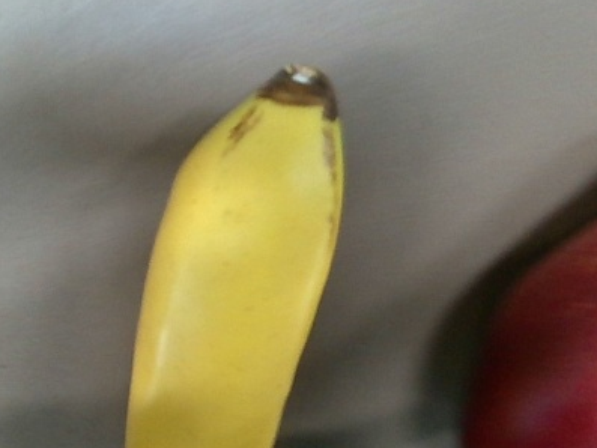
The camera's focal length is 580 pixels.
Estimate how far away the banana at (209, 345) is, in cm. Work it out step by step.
True span ≈ 3.1 cm
Opposite edges: (139, 329), (296, 365)
Span in the image = √((296 − 139)² + (365 − 329)²) = 161 px
Depth = focal length × true span / span in the image = 580 × 3.1 / 161 = 11.2 cm
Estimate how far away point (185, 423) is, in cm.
11.4
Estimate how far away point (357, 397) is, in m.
0.162
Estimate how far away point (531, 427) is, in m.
0.121
